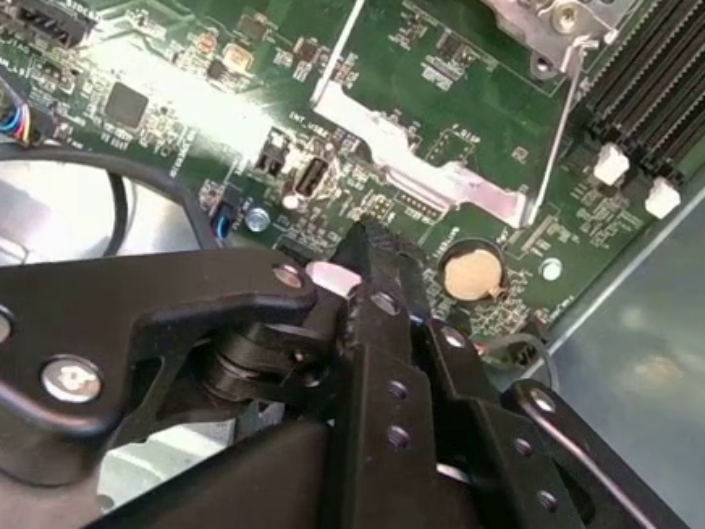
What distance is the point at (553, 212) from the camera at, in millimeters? ~213 millimeters
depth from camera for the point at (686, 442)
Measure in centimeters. ~16 centimeters
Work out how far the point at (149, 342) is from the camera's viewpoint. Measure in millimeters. ~87 millimeters
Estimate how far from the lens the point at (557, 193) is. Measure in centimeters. ~21 centimeters
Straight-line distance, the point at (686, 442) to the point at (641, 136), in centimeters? ~9 centimeters
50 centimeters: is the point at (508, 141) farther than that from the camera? no
